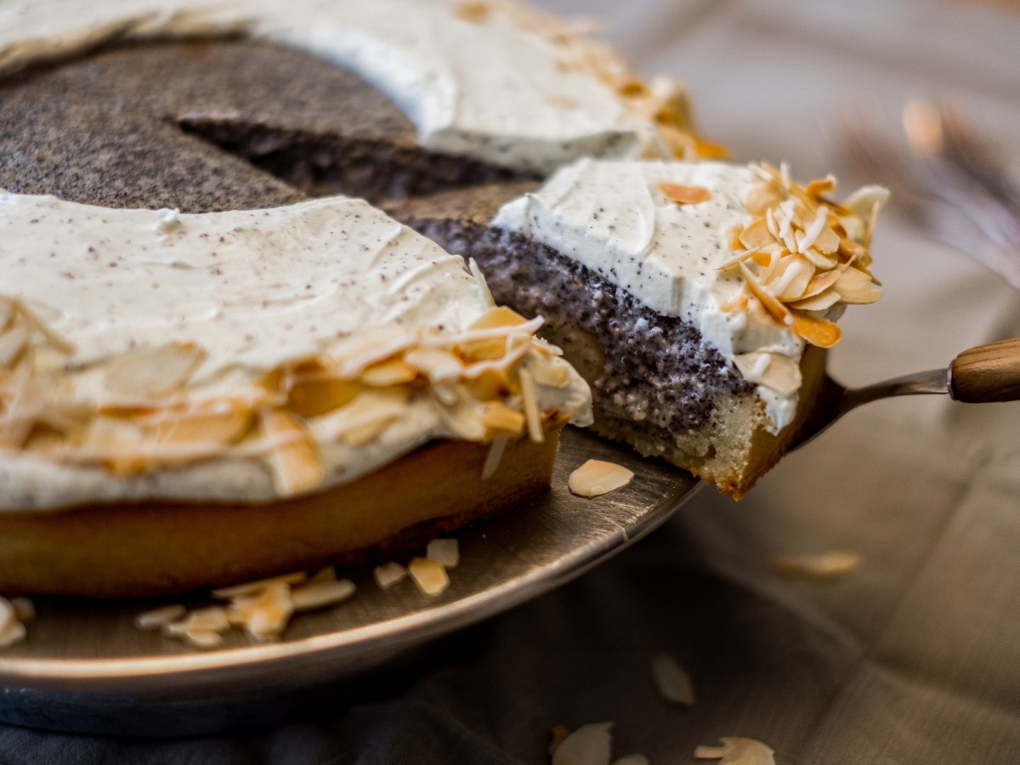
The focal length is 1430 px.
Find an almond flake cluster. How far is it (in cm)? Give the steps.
Position in the image: (249, 609)
Opposite edges: (138, 627), (353, 585)
Apparent size = √((353 − 138)² + (627 − 585)²) = 219 px
Real size ≈ 3.9 cm
Distance from the camera = focal length × real size / apparent size = 1430 × 3.9 / 219 = 25.5 cm
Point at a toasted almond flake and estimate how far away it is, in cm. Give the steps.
Position in the image: (154, 369)
Opposite edges: (106, 382), (205, 355)
Apparent size = √((205 − 106)² + (382 − 355)²) = 103 px
Real size ≈ 1.8 cm
Distance from the camera = focal length × real size / apparent size = 1430 × 1.8 / 103 = 25.0 cm
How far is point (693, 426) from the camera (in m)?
0.300
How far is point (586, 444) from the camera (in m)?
0.310
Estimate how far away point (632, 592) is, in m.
0.340
